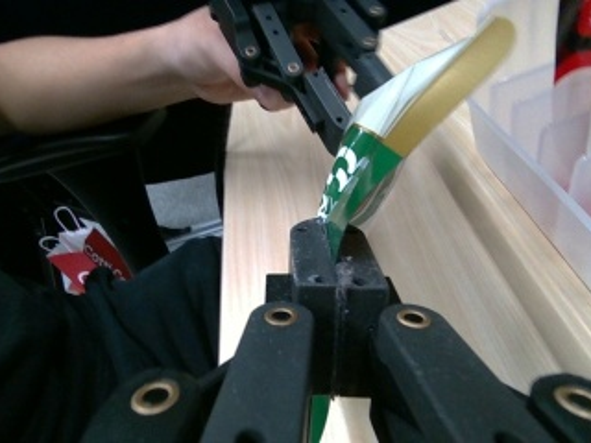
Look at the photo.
**Question:** Given 3000mm, is the spot at (185,176) nearer the camera than that?
**Answer:** yes

**Question:** Tell me the distance from the camera to the spot at (48,157). (in millimetres) Roughly is fine.
**Answer:** 402mm

**Question:** What is the depth value of the spot at (438,270)? (in millimetres) Roughly is fine.
**Answer:** 227mm

**Question:** Give the depth of the spot at (309,349) relative to the camera. (in millimetres) Roughly is fine.
**Answer:** 63mm

**Question:** For this image, determine the depth of the spot at (61,233). (in millimetres) Roughly is fine.
**Answer:** 1166mm

**Question:** How far from the camera would you say the spot at (337,240) is? (in millimetres) Roughly is fine.
**Answer:** 96mm

**Question:** If you stretched a string from the spot at (48,157) straight to the spot at (61,233), how long would it be? (in millimetres) Roughly is fine.
**Answer:** 889mm

